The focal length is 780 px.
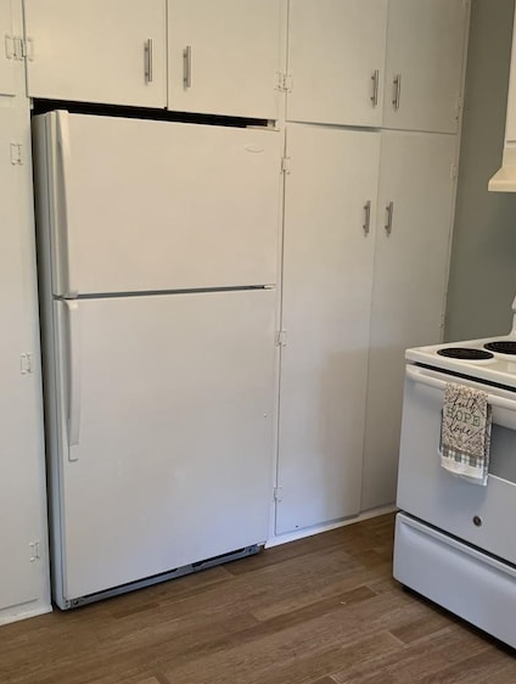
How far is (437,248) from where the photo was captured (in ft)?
11.4

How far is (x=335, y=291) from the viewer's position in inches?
125

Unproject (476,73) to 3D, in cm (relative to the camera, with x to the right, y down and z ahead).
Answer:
(94, -115, 336)

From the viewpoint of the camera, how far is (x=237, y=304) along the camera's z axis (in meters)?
2.85

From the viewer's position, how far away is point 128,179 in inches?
98.7

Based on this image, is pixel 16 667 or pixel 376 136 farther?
pixel 376 136

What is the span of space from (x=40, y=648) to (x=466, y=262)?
2.33 meters

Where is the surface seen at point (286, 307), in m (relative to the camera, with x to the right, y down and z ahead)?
(0.11, -0.13, 3.06)

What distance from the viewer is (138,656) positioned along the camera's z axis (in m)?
2.46

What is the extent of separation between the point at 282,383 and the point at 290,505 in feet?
1.76

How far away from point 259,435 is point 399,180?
1.22 meters

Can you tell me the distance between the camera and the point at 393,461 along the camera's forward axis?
11.6ft

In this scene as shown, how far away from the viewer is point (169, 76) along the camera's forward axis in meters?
2.64

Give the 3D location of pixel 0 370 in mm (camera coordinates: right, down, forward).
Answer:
(-809, 91, 2485)

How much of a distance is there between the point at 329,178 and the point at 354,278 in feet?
1.39

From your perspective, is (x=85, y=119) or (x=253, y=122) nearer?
(x=85, y=119)

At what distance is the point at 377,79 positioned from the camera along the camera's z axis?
3111mm

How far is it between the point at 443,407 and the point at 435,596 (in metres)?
0.71

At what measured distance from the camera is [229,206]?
274 centimetres

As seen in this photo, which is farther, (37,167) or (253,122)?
(253,122)

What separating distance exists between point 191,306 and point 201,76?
0.78 m
